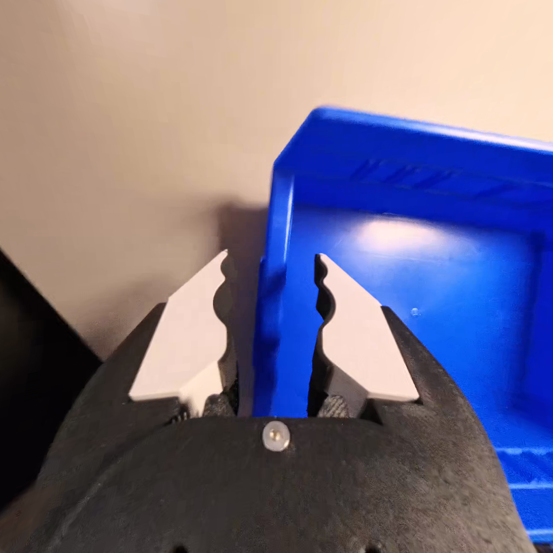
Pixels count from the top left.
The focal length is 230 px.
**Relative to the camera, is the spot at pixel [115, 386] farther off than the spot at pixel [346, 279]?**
Nope

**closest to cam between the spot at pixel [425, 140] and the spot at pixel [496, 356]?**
The spot at pixel [425, 140]

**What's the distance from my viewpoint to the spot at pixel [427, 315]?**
22.0cm

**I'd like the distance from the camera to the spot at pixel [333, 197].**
19.0cm

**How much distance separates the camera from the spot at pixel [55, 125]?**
18.5cm

